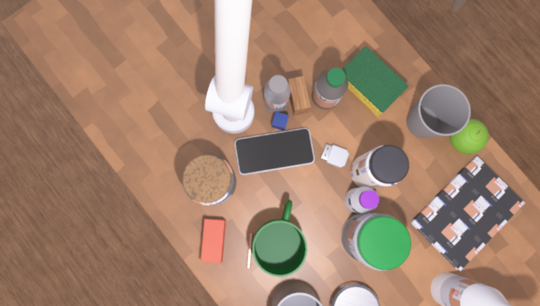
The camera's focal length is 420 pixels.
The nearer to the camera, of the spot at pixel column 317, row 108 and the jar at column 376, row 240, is the jar at column 376, row 240.
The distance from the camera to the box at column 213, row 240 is 0.735 metres.
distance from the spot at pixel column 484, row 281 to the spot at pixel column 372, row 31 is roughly 0.509 metres
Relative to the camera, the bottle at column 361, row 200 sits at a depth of 0.676 metres.
